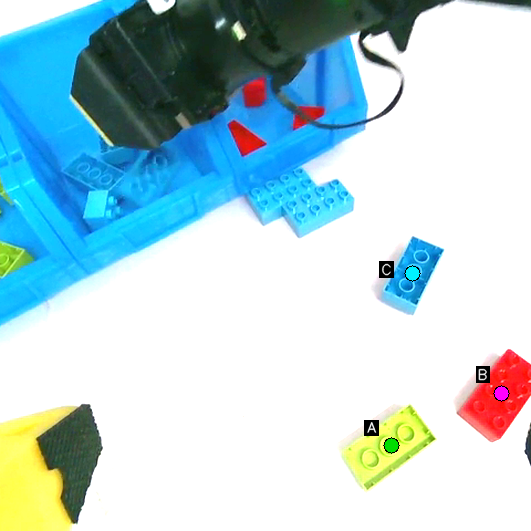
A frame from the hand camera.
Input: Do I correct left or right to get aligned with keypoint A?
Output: Confirmed: right.
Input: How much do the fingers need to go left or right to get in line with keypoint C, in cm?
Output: Probably 9.2 cm right.
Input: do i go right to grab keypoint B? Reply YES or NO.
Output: YES
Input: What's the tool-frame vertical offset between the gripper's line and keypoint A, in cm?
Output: Looks like 18.3 cm down.
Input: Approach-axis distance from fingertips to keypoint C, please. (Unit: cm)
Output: 27.1 cm forward.
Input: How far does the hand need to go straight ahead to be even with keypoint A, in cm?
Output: 15.9 cm ahead.
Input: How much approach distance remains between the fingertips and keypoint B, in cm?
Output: I'd say 18.0 cm.
